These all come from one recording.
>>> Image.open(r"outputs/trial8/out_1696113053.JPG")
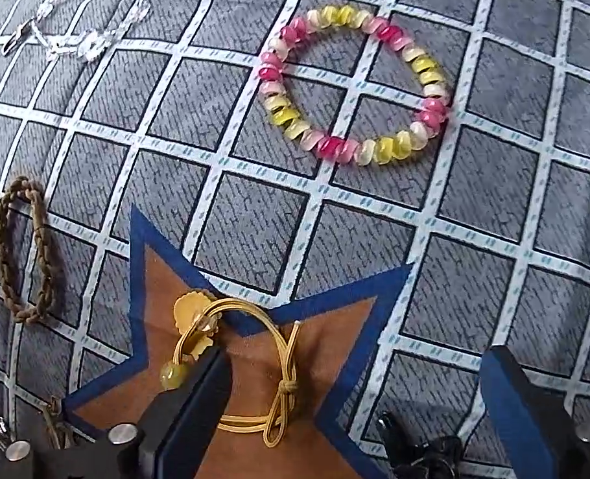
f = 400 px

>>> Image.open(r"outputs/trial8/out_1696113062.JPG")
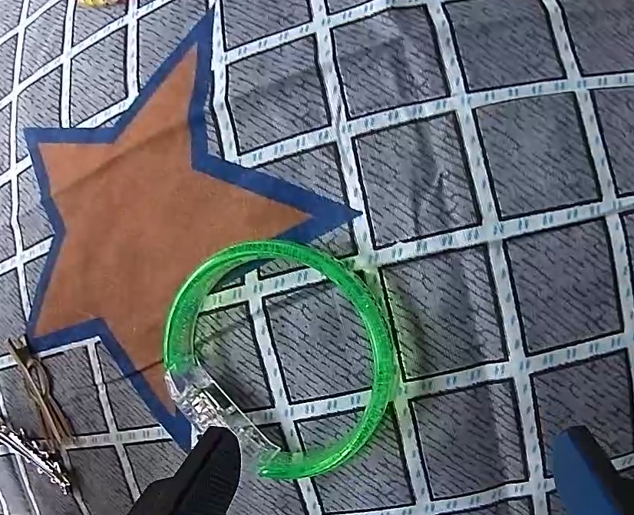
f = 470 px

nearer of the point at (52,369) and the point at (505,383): The point at (505,383)
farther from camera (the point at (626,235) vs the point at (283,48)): The point at (283,48)
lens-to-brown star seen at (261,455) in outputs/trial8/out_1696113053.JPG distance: 5in
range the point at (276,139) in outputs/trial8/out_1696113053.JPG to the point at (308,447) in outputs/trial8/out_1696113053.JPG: 5in
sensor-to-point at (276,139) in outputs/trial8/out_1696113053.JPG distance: 6in
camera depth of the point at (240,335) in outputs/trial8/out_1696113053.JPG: 6in
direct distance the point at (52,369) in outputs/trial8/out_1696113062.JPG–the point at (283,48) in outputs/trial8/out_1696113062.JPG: 6in
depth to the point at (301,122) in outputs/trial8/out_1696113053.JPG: 5in
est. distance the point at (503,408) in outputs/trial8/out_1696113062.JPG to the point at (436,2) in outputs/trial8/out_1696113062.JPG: 5in
